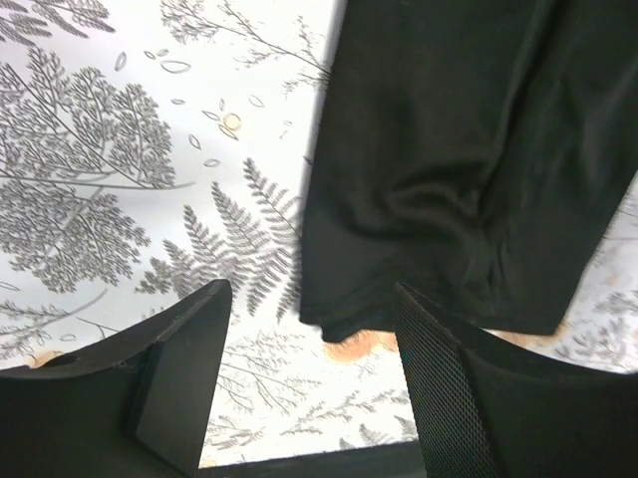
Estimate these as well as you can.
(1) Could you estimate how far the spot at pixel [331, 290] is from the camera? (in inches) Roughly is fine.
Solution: About 9 inches.
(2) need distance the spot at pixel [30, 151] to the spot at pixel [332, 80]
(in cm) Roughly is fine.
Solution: About 13 centimeters.
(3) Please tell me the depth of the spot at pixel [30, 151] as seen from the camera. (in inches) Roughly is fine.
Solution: About 6 inches.
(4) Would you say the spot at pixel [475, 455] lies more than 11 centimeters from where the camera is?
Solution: No.
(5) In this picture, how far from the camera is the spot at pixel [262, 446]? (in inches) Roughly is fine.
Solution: About 11 inches.
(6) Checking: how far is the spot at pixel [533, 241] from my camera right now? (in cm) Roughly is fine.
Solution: About 26 centimeters.
